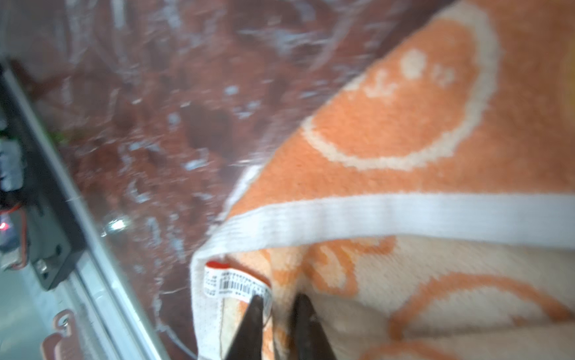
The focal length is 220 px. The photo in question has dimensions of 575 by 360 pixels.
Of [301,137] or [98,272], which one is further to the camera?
[98,272]

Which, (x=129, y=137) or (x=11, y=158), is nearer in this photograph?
(x=129, y=137)

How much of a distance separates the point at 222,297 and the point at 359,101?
9.4cm

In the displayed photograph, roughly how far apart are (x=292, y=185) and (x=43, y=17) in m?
0.213

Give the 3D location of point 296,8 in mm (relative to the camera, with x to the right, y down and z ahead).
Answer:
(3, -61, 84)

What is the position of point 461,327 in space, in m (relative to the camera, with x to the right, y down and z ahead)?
(0.054, 0.043, 0.073)

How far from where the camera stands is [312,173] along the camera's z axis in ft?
0.262

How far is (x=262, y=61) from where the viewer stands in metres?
0.092

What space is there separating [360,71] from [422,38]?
0.062ft

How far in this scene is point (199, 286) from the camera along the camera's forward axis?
10.9 cm

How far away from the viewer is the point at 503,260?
6.7 centimetres

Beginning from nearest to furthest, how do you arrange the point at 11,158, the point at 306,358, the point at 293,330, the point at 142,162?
the point at 306,358
the point at 293,330
the point at 142,162
the point at 11,158

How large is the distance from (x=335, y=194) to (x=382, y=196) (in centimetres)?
1.5

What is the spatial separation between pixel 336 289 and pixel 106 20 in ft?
0.588

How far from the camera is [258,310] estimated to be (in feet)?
0.277

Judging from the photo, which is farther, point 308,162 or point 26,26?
point 26,26

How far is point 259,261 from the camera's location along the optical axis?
0.089 metres

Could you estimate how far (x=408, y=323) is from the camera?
0.255 ft

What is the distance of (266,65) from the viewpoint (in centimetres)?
9.2

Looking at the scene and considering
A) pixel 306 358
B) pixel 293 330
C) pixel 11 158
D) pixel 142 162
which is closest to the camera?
pixel 306 358

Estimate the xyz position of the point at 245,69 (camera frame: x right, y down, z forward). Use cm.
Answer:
(-1.9, -4.5, 9.5)

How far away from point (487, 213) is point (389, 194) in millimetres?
25

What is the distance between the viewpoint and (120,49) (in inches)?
4.81
